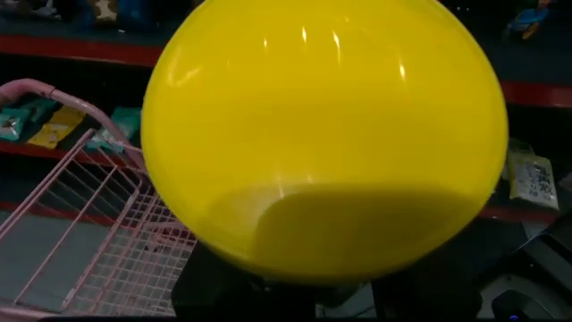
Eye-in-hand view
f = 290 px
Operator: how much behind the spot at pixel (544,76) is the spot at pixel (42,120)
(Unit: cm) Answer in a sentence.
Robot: Compared with the spot at pixel (544,76), the spot at pixel (42,120) is farther from the lens by 43.9 cm.
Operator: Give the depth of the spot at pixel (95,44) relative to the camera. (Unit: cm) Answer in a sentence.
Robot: The camera is separated from the spot at pixel (95,44) by 64.9 cm.
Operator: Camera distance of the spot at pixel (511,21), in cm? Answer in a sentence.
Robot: The z-distance from the camera to the spot at pixel (511,21) is 65.4 cm.
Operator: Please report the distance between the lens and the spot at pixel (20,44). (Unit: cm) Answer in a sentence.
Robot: As far as I can tell, the spot at pixel (20,44) is 67.0 cm from the camera.
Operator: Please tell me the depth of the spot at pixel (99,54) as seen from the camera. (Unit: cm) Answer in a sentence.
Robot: Measured from the camera, the spot at pixel (99,54) is 65.2 cm away.
